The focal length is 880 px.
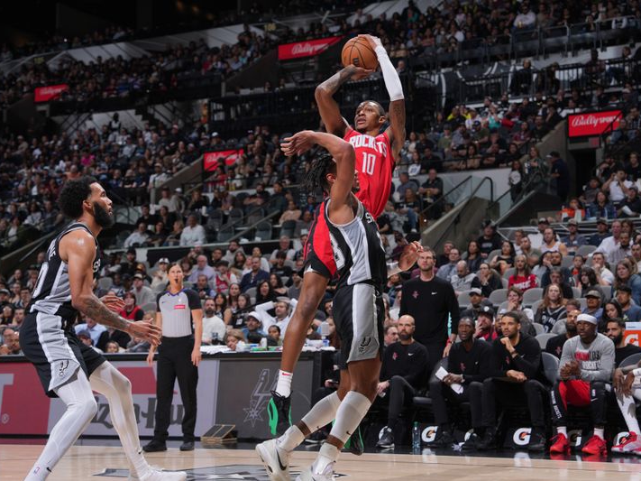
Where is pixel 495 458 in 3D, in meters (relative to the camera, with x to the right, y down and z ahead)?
(1.65, 2.06, 8.22)

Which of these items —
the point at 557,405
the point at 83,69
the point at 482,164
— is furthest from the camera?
the point at 83,69

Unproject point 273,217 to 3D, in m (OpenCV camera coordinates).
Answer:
(-1.08, -0.52, 20.26)

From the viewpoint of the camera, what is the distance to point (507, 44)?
24721 mm

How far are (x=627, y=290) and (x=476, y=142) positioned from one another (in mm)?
10165

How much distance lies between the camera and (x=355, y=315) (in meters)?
5.54

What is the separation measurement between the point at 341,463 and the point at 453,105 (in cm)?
1748

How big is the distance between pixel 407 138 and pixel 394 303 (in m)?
9.71

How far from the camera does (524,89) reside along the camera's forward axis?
2297cm

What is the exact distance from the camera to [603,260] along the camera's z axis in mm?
13152

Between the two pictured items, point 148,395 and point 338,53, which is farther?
point 338,53

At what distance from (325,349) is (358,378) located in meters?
5.14

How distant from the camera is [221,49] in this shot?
3317 centimetres

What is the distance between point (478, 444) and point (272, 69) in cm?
2360

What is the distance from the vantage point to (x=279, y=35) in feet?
109

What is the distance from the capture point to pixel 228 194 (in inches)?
870

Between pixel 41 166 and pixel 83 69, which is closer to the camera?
pixel 41 166

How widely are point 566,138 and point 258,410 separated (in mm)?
12946

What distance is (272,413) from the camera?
5538mm

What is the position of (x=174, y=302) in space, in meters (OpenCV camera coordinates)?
(-1.64, 0.70, 9.86)

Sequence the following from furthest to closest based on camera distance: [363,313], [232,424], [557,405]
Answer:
1. [232,424]
2. [557,405]
3. [363,313]

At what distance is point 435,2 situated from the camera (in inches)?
1181

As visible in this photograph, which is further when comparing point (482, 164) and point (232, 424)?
point (482, 164)
